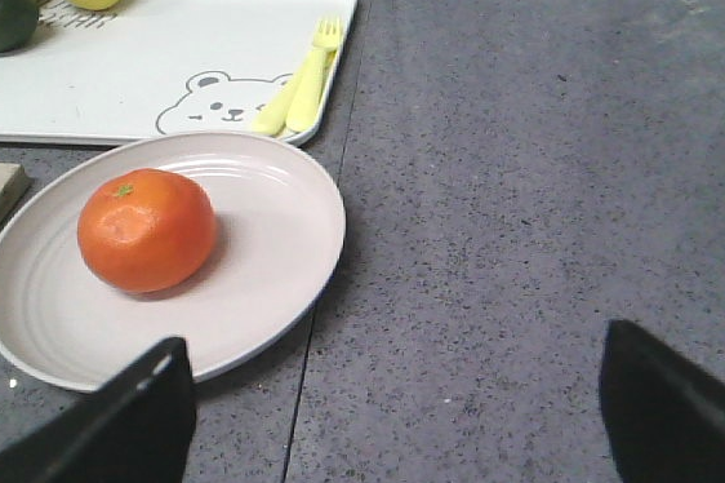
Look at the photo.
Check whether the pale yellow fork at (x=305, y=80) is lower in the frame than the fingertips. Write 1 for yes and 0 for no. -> 0
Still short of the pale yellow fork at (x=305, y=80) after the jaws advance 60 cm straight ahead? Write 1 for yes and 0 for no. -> 0
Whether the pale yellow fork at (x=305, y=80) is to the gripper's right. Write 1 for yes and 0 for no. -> 0
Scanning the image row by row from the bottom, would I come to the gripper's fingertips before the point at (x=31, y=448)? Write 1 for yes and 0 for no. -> 0
